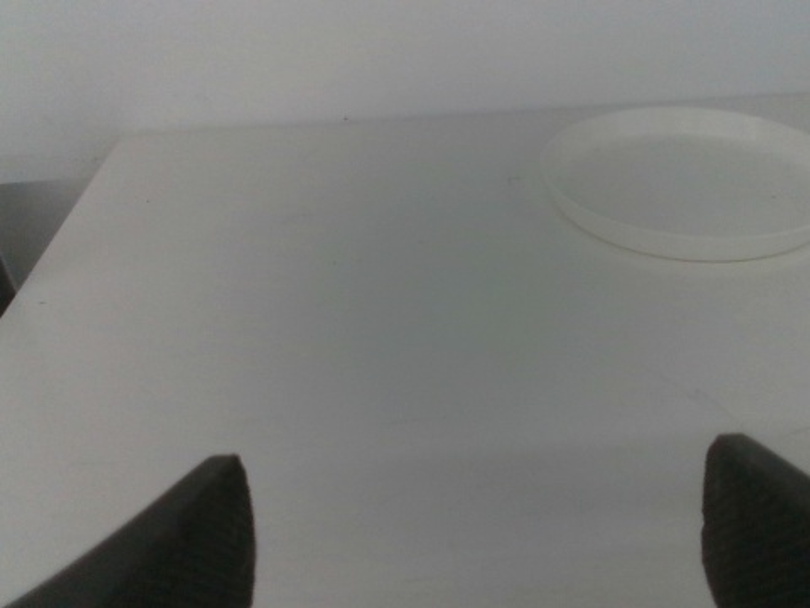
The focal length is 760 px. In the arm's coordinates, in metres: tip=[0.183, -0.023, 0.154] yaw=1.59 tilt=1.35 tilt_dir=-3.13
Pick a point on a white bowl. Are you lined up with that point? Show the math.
White bowl: pixel (696, 181)
Going straight down, the gripper lands: below the image
Error right in the image ≈ 0.158 m
Error up in the image ≈ 0.388 m
Image right, in the arm's axes = (cos(yaw), sin(yaw)) = (cos(1.59), sin(1.59)) = (-0.019, 1.000)
Image up, in the arm's axes = (-sin(yaw), cos(yaw)) = (-1.000, -0.019)
Move = error right × image right + error up × image up = 0.158 × (-0.019, 1.000) + 0.388 × (-1.000, -0.019) = (-0.391, 0.151) m
New position = tip + move = (0.183, -0.023) + (-0.391, 0.151) = (-0.208, 0.128) m
Length of the move = √((-0.391)² + 0.151²) = 0.419 m
Lined up (within 0.02 m)? 0.419 ≥ 0.02, so no
